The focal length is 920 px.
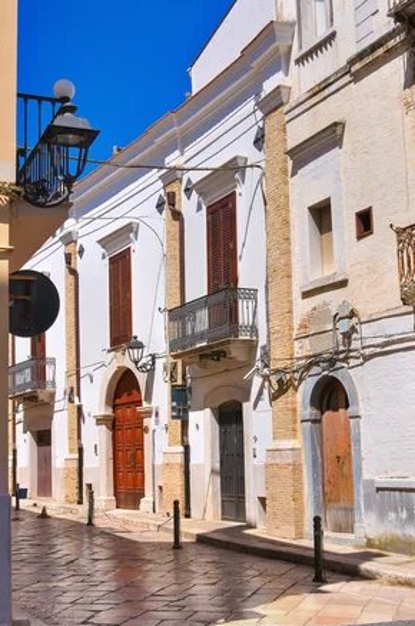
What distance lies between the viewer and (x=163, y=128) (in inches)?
823

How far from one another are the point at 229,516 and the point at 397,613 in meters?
9.32

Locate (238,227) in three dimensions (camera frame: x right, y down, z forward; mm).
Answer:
(586, -1635, 17645)

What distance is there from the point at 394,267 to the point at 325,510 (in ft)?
13.8

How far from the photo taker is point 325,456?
14.7 m

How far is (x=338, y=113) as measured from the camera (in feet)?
47.8

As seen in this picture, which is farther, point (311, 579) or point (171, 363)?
point (171, 363)

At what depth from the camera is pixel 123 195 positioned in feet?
76.0

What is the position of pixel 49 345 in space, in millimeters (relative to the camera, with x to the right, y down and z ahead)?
(-4747, 989, 27686)

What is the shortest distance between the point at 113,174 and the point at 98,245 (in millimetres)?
2171

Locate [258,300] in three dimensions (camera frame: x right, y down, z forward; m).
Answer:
(0.92, -0.23, 16.72)

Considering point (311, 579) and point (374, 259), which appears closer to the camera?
point (311, 579)

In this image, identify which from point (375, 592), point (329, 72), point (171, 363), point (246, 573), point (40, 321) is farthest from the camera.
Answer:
point (171, 363)

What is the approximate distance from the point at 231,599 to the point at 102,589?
174 cm

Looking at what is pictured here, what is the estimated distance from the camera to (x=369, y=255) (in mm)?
13575

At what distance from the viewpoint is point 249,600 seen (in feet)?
31.9

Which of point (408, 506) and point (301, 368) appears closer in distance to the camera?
point (408, 506)

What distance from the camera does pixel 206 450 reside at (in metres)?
18.6

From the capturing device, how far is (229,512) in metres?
17.9

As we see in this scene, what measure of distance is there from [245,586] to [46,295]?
5.00m

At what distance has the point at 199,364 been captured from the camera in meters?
18.5

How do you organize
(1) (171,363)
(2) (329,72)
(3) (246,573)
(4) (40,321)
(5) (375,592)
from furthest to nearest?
1. (1) (171,363)
2. (2) (329,72)
3. (3) (246,573)
4. (5) (375,592)
5. (4) (40,321)

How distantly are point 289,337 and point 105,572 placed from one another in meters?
5.29
